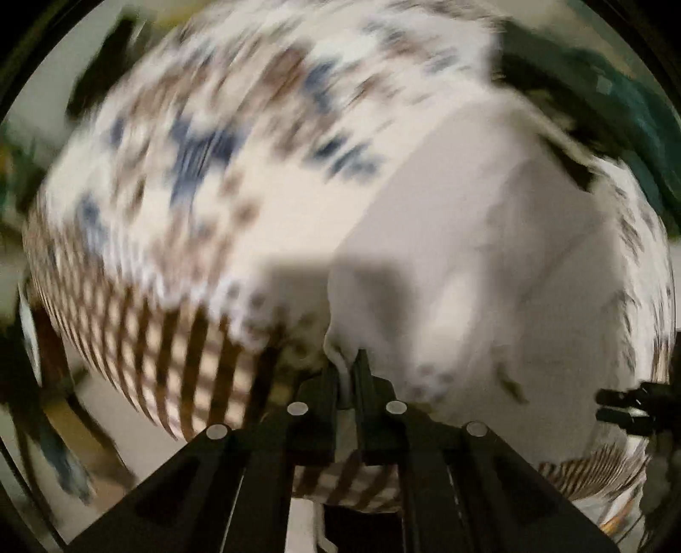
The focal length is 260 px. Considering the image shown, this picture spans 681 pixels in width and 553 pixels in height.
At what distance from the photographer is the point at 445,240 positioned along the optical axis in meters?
0.155

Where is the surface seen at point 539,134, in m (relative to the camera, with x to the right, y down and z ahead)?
(0.211, -0.162, 0.182)

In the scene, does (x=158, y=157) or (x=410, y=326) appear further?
(x=158, y=157)

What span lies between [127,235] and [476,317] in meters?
0.295

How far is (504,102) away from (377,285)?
0.826 feet

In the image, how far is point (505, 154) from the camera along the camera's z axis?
0.566ft

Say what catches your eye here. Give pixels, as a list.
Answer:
- floral bedspread (179,221)

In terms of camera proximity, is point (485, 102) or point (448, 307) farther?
point (485, 102)

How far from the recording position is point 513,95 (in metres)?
0.191

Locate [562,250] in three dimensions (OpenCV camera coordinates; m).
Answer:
(0.191, -0.031, 0.164)

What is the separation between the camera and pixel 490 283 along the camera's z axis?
0.511ft

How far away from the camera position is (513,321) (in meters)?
0.158

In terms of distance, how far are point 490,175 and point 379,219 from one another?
0.338 feet

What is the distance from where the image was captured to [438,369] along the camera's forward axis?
14.8 cm

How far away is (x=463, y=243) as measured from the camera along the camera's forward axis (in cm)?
15.6

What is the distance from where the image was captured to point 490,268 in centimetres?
15.6

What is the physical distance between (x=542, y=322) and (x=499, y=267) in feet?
0.201
